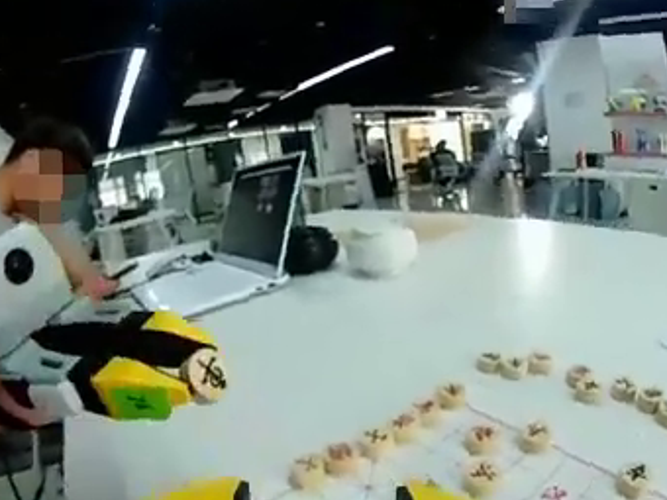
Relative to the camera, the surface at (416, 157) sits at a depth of 605.3 cm.
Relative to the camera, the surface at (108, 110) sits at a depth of 474.7 cm.
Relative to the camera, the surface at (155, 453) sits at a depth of 31.7 cm.
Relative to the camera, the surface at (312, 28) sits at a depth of 413.5 cm.
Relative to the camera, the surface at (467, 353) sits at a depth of 42.8 cm.
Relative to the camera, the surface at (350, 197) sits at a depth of 607.2 cm.
